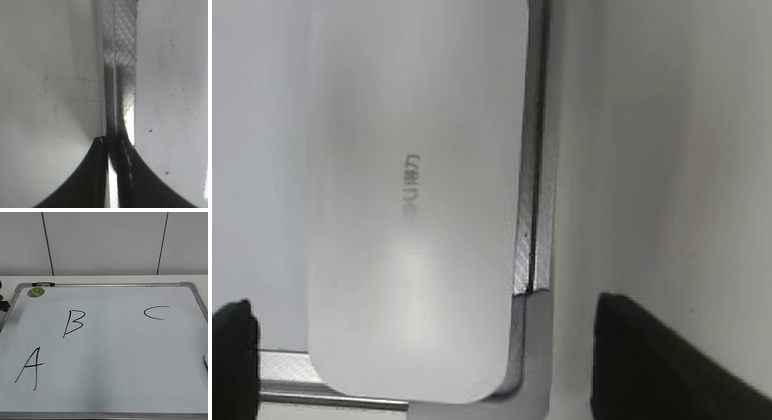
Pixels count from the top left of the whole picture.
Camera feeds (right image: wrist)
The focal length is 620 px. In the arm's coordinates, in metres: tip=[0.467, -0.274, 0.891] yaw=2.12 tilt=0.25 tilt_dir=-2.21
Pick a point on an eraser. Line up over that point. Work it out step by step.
Eraser: at (415, 177)
Spot straight below the gripper: (440, 246)
Error right in the image ≈ -0.008 m
Error up in the image ≈ 0.021 m
Image right, in the arm's axes = (cos(yaw), sin(yaw)) = (cos(2.12), sin(2.12)) = (-0.522, 0.853)
Image up, in the arm's axes = (-sin(yaw), cos(yaw)) = (-0.853, -0.522)
Move = error right * image right + error up * image up = -0.008 * (-0.522, 0.853) + 0.021 * (-0.853, -0.522) = (-0.014, -0.018) m
Target = tip + move = (0.467, -0.274) + (-0.014, -0.018) = (0.453, -0.292) m
Distance to move = sqrt((-0.014)^2 + (-0.018)^2) = 0.023 m
Lined up already (within 0.02 m)? 0.023 >= 0.02, so no
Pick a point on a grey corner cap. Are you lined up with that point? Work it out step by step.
Grey corner cap: at (521, 367)
Spot straight below the gripper: (440, 246)
Error right in the image ≈ 0.027 m
Error up in the image ≈ -0.044 m
Image right, in the arm's axes = (cos(yaw), sin(yaw)) = (cos(2.12), sin(2.12)) = (-0.522, 0.853)
Image up, in the arm's axes = (-sin(yaw), cos(yaw)) = (-0.853, -0.522)
Move = error right * image right + error up * image up = 0.027 * (-0.522, 0.853) + (-0.044) * (-0.853, -0.522) = (0.023, 0.046) m
Target = tip + move = (0.467, -0.274) + (0.023, 0.046) = (0.490, -0.228) m
Distance to move = sqrt(0.023^2 + 0.046^2) = 0.051 m
Lined up (within 0.02 m)? 0.051 >= 0.02, so no
